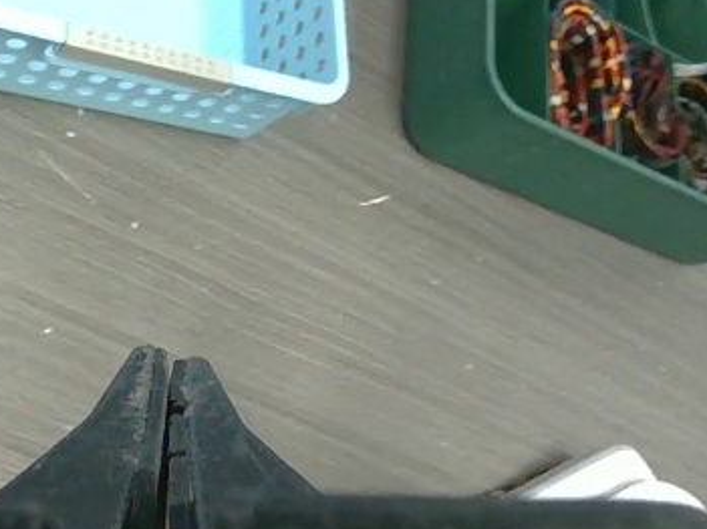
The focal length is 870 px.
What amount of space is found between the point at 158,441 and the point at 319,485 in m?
0.367

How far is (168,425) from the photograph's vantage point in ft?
0.348

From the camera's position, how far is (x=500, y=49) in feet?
1.904

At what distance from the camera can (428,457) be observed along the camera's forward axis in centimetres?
50.3

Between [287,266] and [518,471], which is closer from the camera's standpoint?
[287,266]

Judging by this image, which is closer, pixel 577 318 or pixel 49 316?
pixel 49 316

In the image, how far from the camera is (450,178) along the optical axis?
57.3 centimetres

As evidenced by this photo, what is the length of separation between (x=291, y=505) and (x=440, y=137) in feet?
1.688

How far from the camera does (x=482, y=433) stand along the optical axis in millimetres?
532

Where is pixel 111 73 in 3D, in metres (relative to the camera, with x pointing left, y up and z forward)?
(0.109, 0.087, 0.383)

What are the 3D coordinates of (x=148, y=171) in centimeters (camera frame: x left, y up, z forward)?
(10.6, 4.8, 44.1)

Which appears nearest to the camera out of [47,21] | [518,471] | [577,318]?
[47,21]

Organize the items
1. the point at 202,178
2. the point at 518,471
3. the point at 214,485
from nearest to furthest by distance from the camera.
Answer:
the point at 214,485, the point at 202,178, the point at 518,471

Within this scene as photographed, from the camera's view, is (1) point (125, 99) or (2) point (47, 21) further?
(1) point (125, 99)

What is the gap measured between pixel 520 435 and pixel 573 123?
0.194m

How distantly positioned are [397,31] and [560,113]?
117mm

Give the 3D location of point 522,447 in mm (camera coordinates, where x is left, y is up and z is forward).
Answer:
(-98, -110, 549)

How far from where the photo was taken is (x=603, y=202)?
597 mm

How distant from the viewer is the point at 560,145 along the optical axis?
52.6cm

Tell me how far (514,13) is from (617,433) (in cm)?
27.7

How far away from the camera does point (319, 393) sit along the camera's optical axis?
469mm

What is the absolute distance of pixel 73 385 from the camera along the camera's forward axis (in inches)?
15.24

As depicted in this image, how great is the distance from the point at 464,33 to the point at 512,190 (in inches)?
4.69
